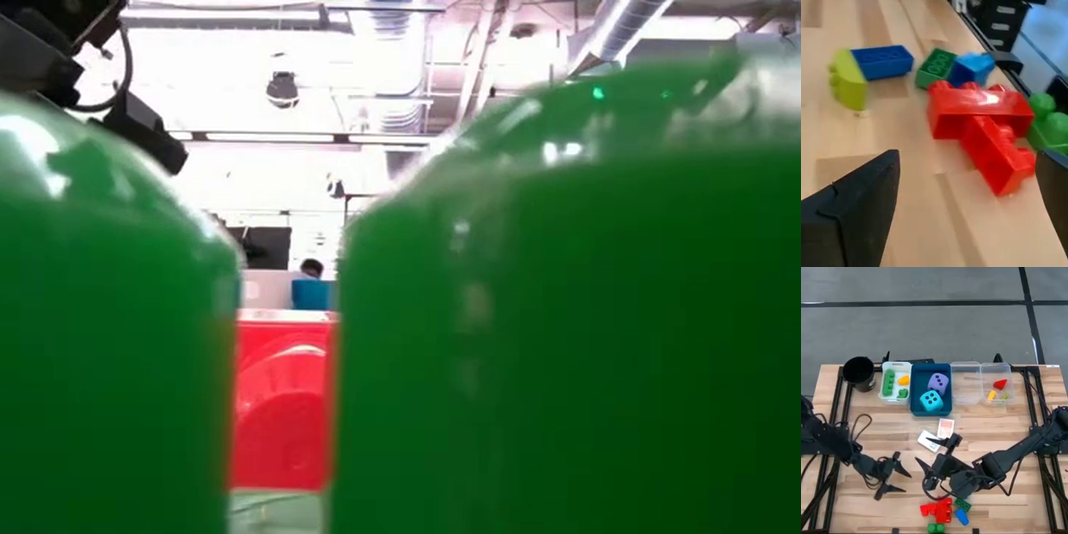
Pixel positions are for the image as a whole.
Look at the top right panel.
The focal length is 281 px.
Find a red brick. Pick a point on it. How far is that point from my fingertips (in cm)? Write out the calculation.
Where the fingertips would meet: pixel (973, 163), depth ≈ 11.0 cm
Red brick: pixel (980, 123), depth ≈ 24.0 cm
Forward = object depth - fingertip depth = 24.0 - 11.0 = 13.0 cm
Right of the fingertips ≈ 1.8 cm
Down from the fingertips ≈ -1.1 cm
Distance = sqrt(forward^2 + right^2 + down^2) = sqrt(13.0^2 + 1.8^2 + (-1.1)^2) = 13.2 cm
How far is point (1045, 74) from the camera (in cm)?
229.4
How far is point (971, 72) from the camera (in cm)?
31.1
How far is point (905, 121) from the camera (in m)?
0.270
